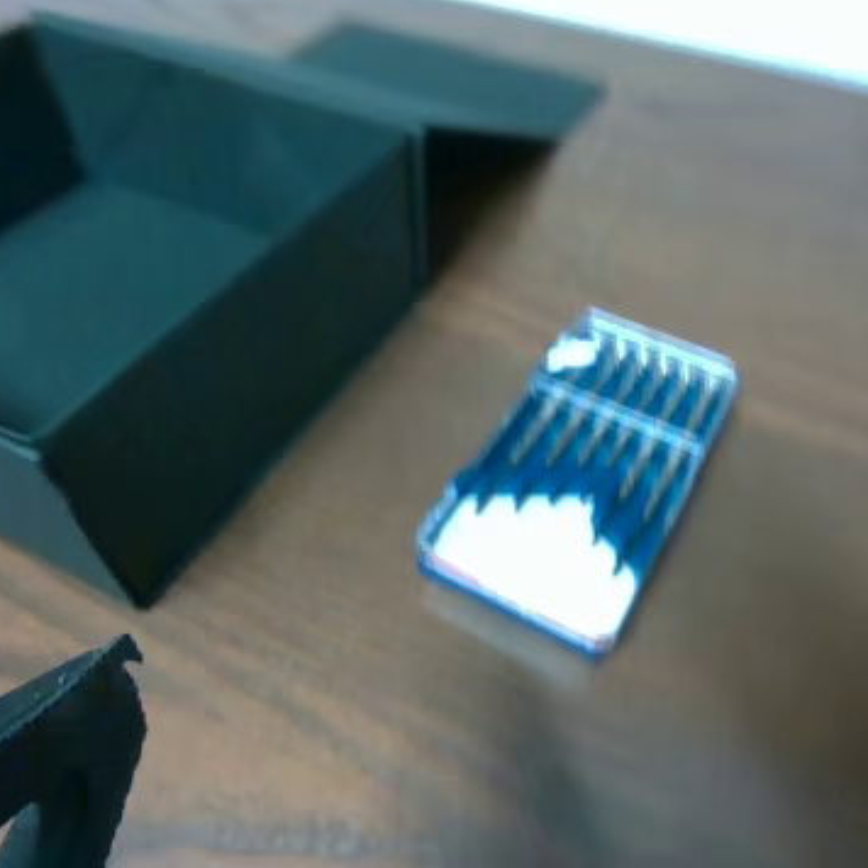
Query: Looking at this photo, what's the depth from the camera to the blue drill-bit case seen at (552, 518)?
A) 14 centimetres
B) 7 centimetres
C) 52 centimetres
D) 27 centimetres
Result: D
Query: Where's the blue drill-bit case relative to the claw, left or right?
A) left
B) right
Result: B
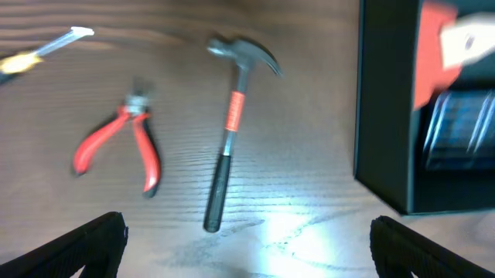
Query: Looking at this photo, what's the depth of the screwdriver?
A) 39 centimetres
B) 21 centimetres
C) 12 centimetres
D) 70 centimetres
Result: B
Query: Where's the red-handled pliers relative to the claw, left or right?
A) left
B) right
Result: A
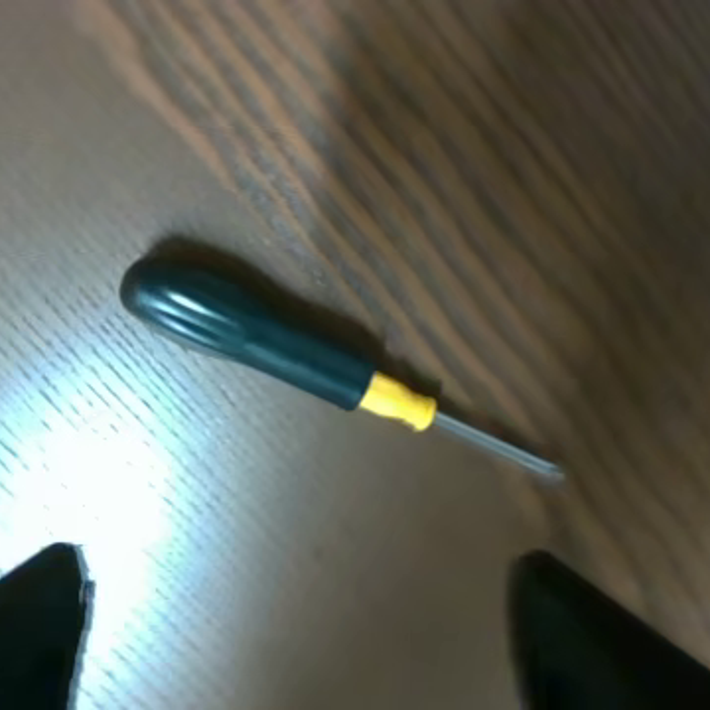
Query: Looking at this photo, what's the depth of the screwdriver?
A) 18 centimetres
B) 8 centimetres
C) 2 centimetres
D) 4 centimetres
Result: A
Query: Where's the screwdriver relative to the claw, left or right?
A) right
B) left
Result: B
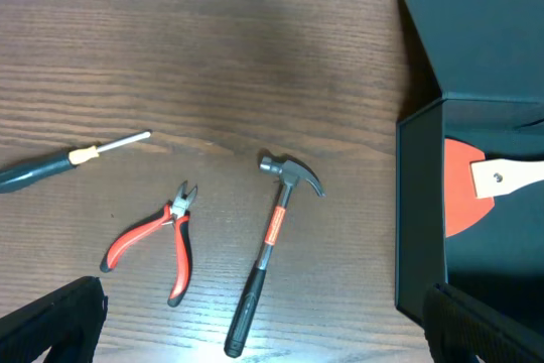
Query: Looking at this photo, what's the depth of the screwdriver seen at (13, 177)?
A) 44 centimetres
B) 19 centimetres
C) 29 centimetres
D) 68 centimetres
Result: C
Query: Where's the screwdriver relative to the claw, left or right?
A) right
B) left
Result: B
